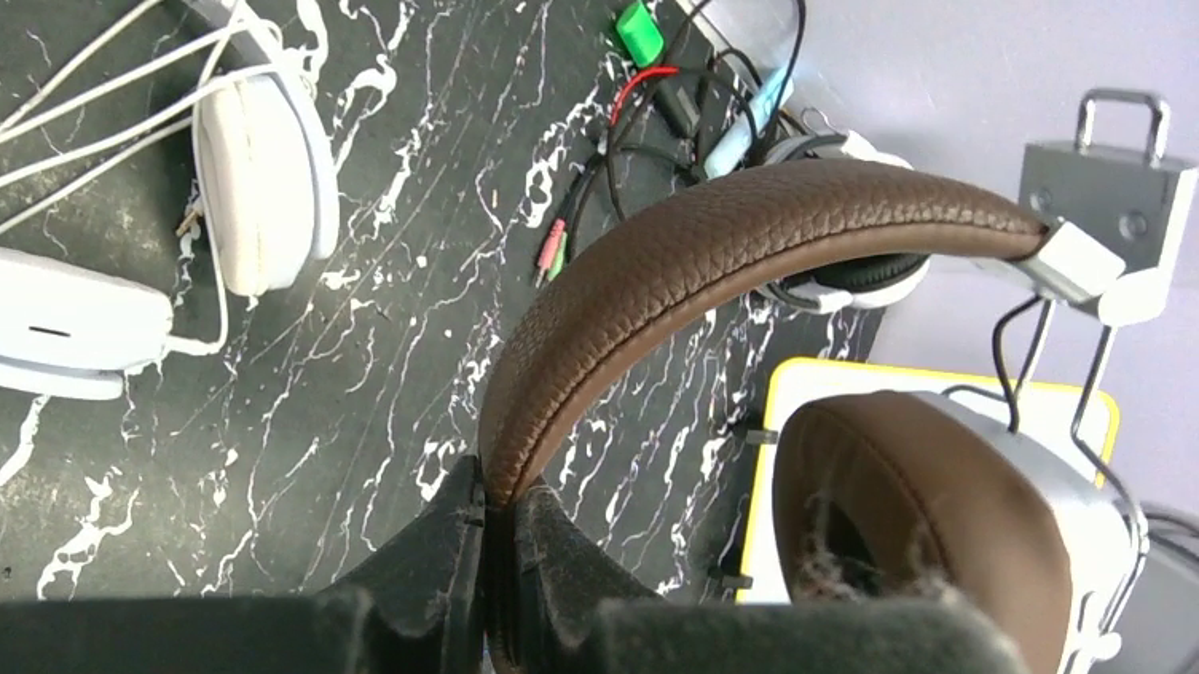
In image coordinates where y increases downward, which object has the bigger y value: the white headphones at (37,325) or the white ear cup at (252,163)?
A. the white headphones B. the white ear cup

A. the white headphones

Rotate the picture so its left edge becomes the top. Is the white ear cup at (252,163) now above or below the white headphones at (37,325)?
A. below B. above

A. below

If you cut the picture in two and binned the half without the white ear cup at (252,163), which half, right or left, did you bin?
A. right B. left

A. right

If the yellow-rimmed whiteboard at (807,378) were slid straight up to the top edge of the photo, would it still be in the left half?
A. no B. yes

A. no

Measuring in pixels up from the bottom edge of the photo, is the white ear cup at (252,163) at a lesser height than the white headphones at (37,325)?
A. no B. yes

A. no

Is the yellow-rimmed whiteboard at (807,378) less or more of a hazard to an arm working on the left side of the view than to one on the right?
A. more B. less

B. less

